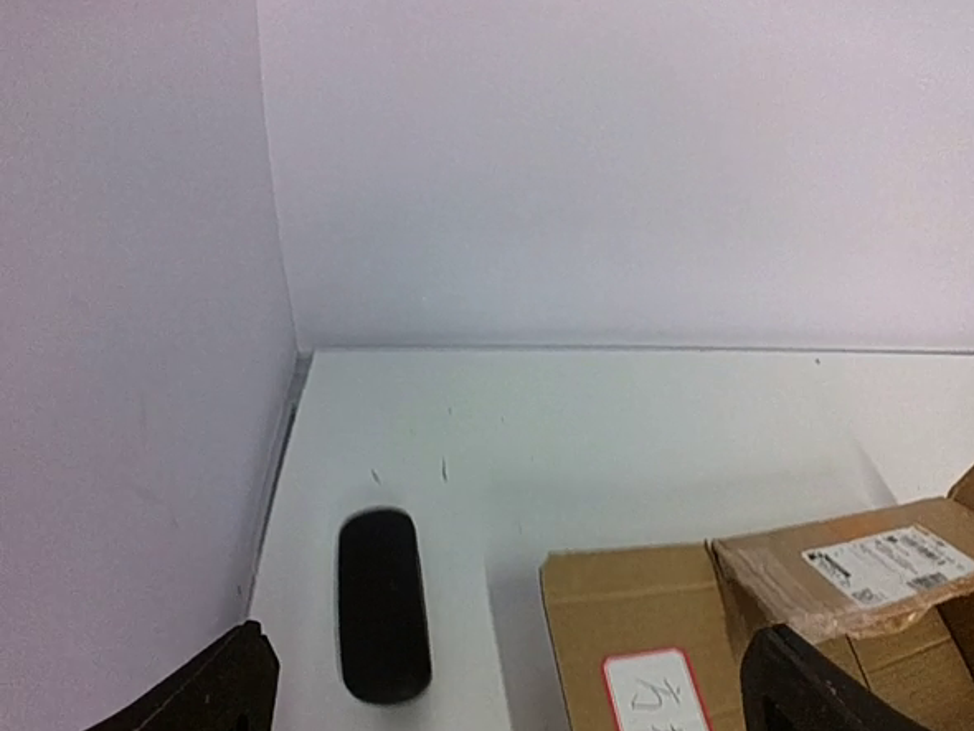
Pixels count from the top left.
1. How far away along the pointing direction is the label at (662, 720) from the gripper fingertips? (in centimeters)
About 9.7cm
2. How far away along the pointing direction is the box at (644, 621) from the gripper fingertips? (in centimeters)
About 16.2cm
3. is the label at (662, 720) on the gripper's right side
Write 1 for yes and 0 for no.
1
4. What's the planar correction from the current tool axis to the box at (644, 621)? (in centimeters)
Right 8.0cm, then down 18.1cm
